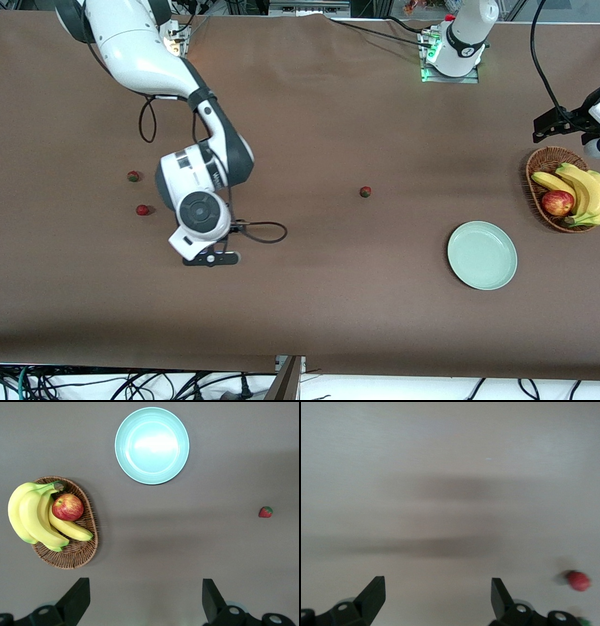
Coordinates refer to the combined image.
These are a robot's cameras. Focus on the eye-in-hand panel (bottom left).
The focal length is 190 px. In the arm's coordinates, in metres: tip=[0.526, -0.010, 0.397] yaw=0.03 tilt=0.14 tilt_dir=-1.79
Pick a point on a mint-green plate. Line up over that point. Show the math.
Mint-green plate: at (152, 444)
Going straight down, the gripper lands at: (159, 500)
Offset right in the picture: about -0.017 m
Offset up in the picture: about 0.155 m
Picture right, in the arm's axes = (cos(yaw), sin(yaw)) = (cos(0.03), sin(0.03)) = (1.000, 0.030)
Picture up, in the arm's axes = (-sin(yaw), cos(yaw)) = (-0.030, 1.000)
Move = offset right * picture right + offset up * picture up = -0.017 * (1.000, 0.030) + 0.155 * (-0.030, 1.000) = (-0.022, 0.154) m
New position = tip + move = (0.526, -0.010) + (-0.022, 0.154) = (0.504, 0.144) m
Length of the move = sqrt((-0.022)^2 + 0.154^2) = 0.156 m
Lined up before the move (within 0.02 m)? 0.156 >= 0.02, so no
